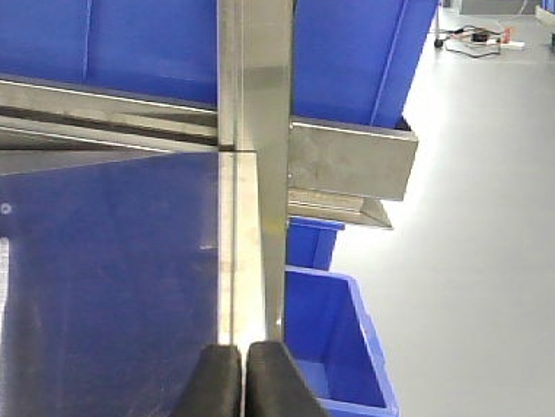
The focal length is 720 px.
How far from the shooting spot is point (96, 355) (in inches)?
14.44

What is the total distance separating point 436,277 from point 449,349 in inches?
13.05

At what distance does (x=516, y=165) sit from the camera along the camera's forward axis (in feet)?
9.071

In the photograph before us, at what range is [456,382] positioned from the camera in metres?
1.603

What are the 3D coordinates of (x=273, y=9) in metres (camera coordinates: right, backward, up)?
(-0.004, -0.596, 0.164)

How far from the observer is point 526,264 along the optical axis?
2.090m

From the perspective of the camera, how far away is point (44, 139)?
64.7cm

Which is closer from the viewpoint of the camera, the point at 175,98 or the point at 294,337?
the point at 175,98

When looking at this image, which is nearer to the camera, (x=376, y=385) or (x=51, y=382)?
(x=51, y=382)

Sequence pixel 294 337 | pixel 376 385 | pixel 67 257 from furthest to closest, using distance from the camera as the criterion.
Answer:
1. pixel 294 337
2. pixel 376 385
3. pixel 67 257

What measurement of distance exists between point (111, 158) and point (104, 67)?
0.416 ft

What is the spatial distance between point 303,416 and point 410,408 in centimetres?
150.8

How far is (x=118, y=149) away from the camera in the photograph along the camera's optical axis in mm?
659

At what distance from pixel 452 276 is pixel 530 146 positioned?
1155 millimetres

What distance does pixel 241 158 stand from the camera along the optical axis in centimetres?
63.5

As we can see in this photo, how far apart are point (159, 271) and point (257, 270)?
0.063 metres

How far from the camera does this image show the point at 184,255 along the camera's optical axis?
1.543 ft

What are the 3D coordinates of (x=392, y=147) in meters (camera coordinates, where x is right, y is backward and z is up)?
(0.113, -0.716, 0.059)

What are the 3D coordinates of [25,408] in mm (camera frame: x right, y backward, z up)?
(-116, -327, -92)

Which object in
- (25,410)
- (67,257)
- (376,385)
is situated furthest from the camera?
(376,385)

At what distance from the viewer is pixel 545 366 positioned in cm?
166.6

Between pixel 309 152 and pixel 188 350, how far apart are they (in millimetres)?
370
